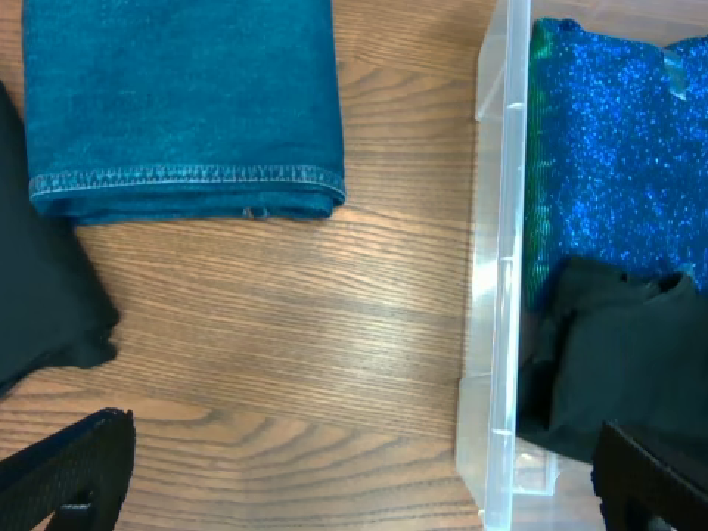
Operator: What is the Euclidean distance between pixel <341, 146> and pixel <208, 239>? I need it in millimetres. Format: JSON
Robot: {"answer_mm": 120}
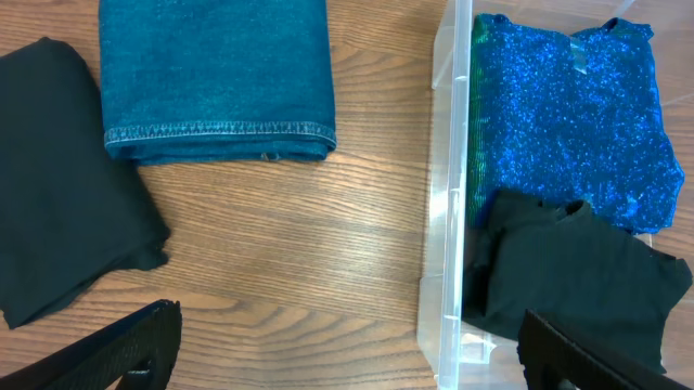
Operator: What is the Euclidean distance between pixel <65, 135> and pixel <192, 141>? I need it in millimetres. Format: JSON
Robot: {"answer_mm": 113}
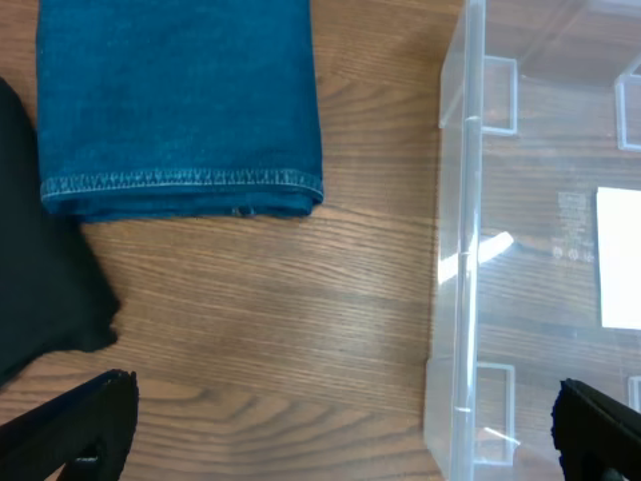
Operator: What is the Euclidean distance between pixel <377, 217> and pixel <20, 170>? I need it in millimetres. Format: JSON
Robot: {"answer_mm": 276}
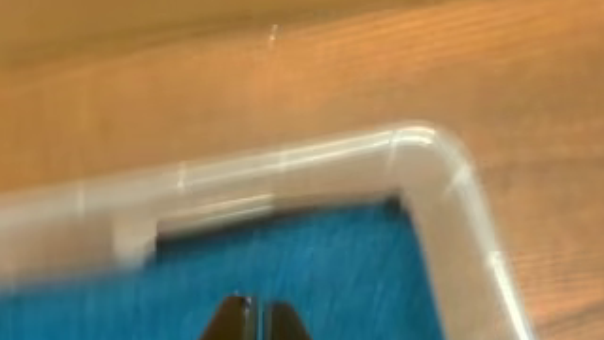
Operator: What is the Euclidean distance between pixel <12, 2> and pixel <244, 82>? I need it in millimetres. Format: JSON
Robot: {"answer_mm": 189}
